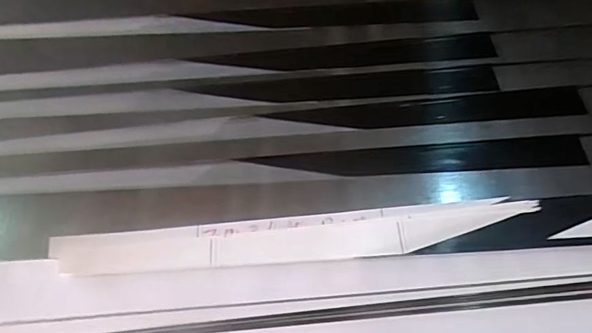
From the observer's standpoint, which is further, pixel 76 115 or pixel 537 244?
pixel 76 115

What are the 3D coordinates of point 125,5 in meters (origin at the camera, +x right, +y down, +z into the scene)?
(-0.223, -0.211, 0.618)

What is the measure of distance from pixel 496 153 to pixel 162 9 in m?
0.441

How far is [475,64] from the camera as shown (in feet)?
1.868

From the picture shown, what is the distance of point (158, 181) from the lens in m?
0.499

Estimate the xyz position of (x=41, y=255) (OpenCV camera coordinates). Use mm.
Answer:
(-255, 89, 474)

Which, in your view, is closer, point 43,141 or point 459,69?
point 43,141

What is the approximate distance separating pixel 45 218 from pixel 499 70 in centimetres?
53.3

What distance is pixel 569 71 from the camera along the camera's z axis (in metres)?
0.574

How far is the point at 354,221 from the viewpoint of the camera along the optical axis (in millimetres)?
480

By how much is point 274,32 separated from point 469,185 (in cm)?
30.0

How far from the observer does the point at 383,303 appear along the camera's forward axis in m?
0.471

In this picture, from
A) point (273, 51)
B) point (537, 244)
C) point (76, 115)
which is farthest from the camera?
point (273, 51)

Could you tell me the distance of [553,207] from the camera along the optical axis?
0.485 m

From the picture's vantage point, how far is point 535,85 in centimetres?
56.5

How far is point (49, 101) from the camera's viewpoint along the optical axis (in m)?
0.544

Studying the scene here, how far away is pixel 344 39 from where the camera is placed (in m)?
0.597

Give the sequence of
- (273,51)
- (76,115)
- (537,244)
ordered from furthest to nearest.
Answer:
(273,51) → (76,115) → (537,244)

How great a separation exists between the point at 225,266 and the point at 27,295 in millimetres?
188

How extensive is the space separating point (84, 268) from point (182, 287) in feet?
0.314

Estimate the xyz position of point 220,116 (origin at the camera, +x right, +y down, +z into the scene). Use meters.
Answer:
(-0.086, -0.057, 0.536)

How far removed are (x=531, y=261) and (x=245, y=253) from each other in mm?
283

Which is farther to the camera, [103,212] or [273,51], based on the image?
[273,51]
